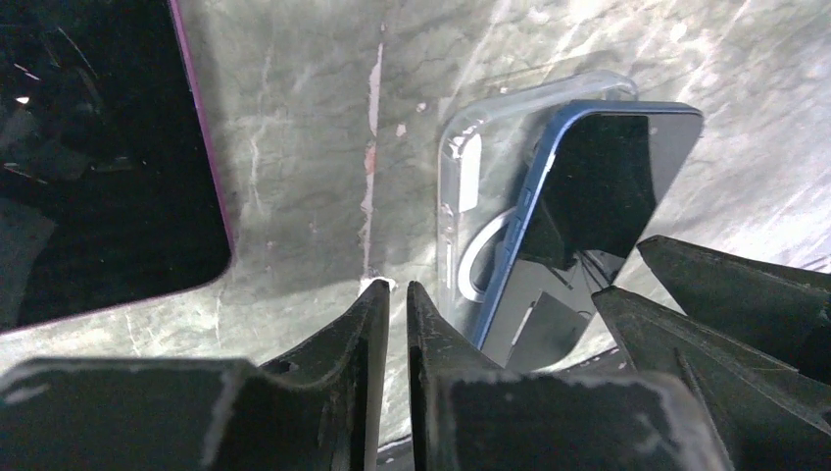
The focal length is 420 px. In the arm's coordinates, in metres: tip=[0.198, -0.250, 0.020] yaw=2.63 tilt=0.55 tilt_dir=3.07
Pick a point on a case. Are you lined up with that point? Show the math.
Case: at (492, 132)
Where the gripper would land: (384, 269)
Gap right in the image ≈ 0.040 m
Gap up in the image ≈ 0.047 m
Image right, in the arm's axes = (cos(yaw), sin(yaw)) = (cos(2.63), sin(2.63)) = (-0.872, 0.490)
Image up, in the arm's axes = (-sin(yaw), cos(yaw)) = (-0.490, -0.872)
Move = gap right · image right + gap up · image up = 0.040 · (-0.872, 0.490) + 0.047 · (-0.490, -0.872) = (-0.058, -0.021) m
Target = tip + move = (0.198, -0.250) + (-0.058, -0.021) = (0.140, -0.271) m
Distance to move = √((-0.058)² + (-0.021)²) = 0.062 m
Lined up (within 0.02 m)? 0.062 ≥ 0.02, so no
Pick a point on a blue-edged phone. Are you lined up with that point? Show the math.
Blue-edged phone: at (615, 144)
Where the gripper would land: (384, 269)
Gap right in the image ≈ 0.075 m
Gap up in the image ≈ 0.044 m
Image right, in the arm's axes = (cos(yaw), sin(yaw)) = (cos(2.63), sin(2.63)) = (-0.872, 0.490)
Image up, in the arm's axes = (-sin(yaw), cos(yaw)) = (-0.490, -0.872)
Move = gap right · image right + gap up · image up = 0.075 · (-0.872, 0.490) + 0.044 · (-0.490, -0.872) = (-0.087, -0.002) m
Target = tip + move = (0.198, -0.250) + (-0.087, -0.002) = (0.111, -0.252) m
Distance to move = √((-0.087)² + (-0.002)²) = 0.087 m
Lined up (within 0.02 m)? 0.087 ≥ 0.02, so no
